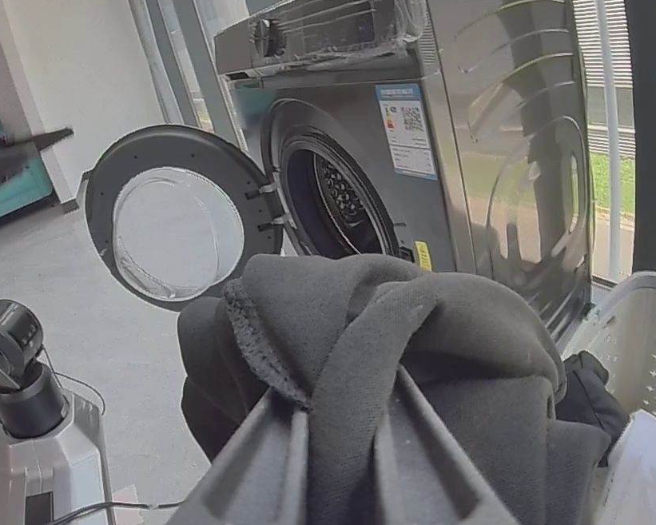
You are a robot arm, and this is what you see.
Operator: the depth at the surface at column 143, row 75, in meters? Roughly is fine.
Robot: Roughly 3.99 m from the viewpoint.
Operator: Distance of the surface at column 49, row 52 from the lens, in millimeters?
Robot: Close to 3405 mm.
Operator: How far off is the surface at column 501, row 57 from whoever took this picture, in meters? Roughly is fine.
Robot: I'd estimate 0.44 m.
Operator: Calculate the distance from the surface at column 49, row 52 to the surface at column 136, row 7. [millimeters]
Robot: About 1037 mm apart.
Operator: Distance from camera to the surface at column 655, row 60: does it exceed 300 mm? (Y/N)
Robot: Y
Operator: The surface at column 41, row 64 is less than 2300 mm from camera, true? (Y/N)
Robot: N
